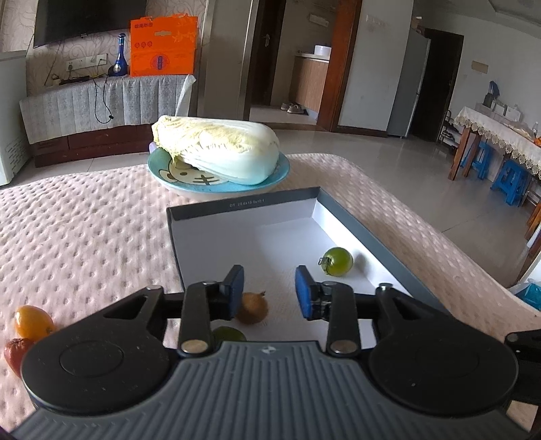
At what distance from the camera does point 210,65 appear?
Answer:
~1.6 metres
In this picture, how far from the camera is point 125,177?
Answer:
~0.3 metres
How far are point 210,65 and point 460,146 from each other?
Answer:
~2.3 metres
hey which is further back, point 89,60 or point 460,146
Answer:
point 460,146
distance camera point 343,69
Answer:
~2.1 metres
